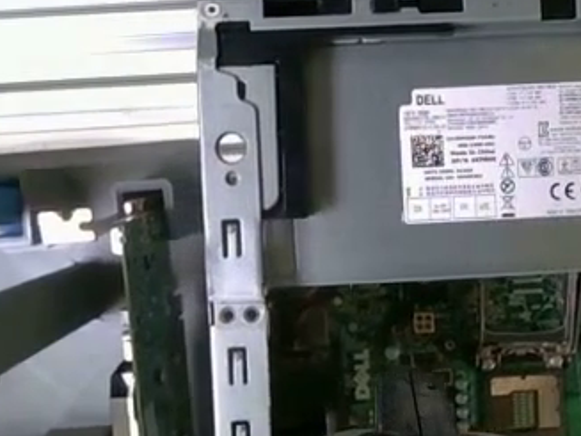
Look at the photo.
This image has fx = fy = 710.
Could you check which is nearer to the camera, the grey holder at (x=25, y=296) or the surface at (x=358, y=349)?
grey holder at (x=25, y=296)

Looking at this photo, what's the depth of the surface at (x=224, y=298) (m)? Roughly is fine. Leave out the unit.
0.21

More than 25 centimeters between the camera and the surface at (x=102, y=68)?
yep

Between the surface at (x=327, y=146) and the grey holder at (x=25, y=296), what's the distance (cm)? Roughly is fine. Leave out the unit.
16

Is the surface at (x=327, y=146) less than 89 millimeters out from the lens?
nope

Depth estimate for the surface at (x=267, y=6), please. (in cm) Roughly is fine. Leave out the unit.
21

